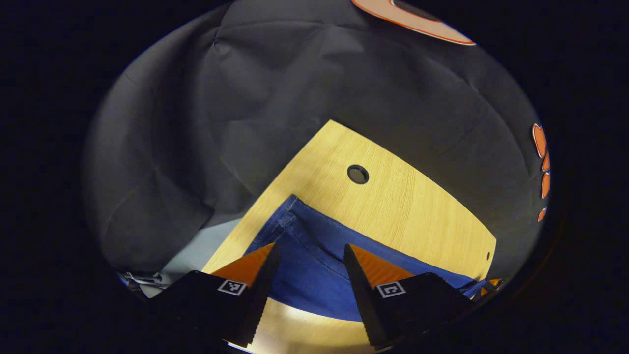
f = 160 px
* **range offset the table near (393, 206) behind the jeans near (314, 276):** 12.4 cm
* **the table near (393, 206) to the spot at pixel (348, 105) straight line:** 32.0 cm
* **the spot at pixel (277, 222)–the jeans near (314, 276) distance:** 13.3 cm
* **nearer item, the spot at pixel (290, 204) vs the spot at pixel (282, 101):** the spot at pixel (290, 204)
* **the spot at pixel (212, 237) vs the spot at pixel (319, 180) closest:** the spot at pixel (319, 180)
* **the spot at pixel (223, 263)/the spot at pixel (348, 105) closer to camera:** the spot at pixel (223, 263)
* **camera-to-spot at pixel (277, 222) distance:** 27.4 cm
